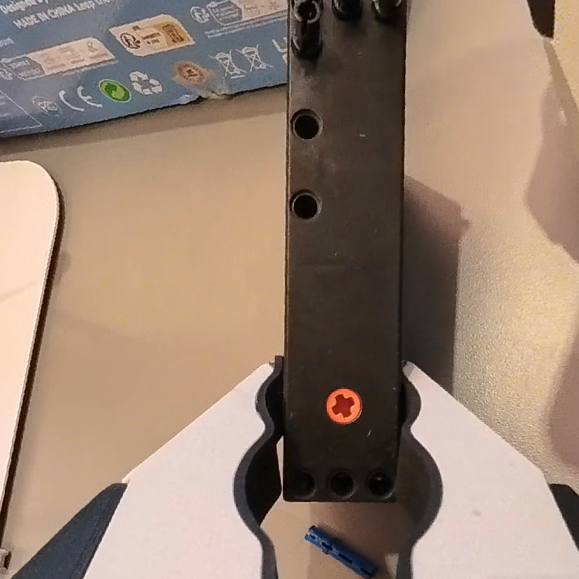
Pixel (249, 259) closer than 9 cm to the lens? Yes or no? No.
When you look at this photo, can you tell me which of the two, pixel (181, 69) or pixel (34, 120), is positioned farther away from the camera that took it? Answer in a sentence. Between pixel (181, 69) and pixel (34, 120), the more distant from the lens is pixel (34, 120).
Work out how far pixel (337, 361) is from the camera's viewpoint. Round it. Answer in a sentence. The range from the camera to pixel (337, 361) is 12 cm.
the depth at pixel (207, 84)? Round it. Answer in a sentence. Relative to the camera, pixel (207, 84) sits at a depth of 23 cm.
Give me the depth of pixel (306, 368). Round it. Answer in a sentence. From the lens, pixel (306, 368) is about 12 cm away.
Please compute the straight-line distance between pixel (34, 120) and pixel (181, 69). Round it. Answer in a sentence. The distance from pixel (34, 120) to pixel (181, 69) is 8 cm.
